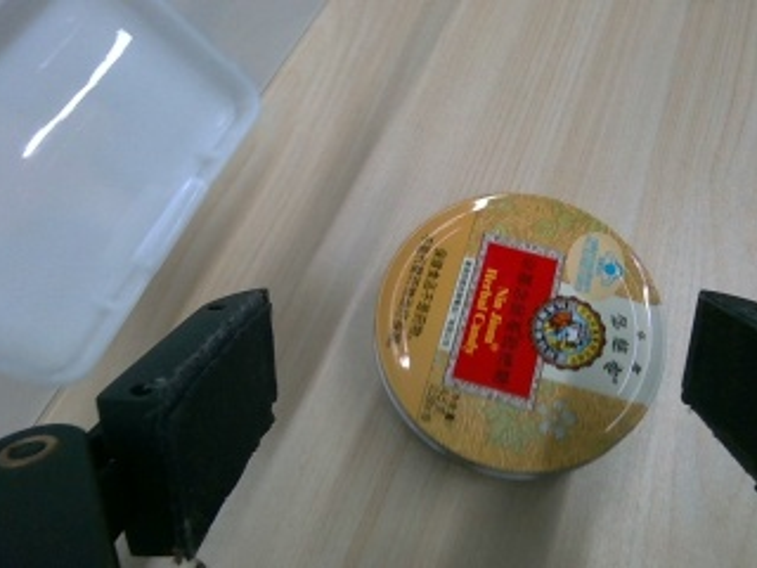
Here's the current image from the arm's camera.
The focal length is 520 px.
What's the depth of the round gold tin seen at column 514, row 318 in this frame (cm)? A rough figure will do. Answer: 12 cm
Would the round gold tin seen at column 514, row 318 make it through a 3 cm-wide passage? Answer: No
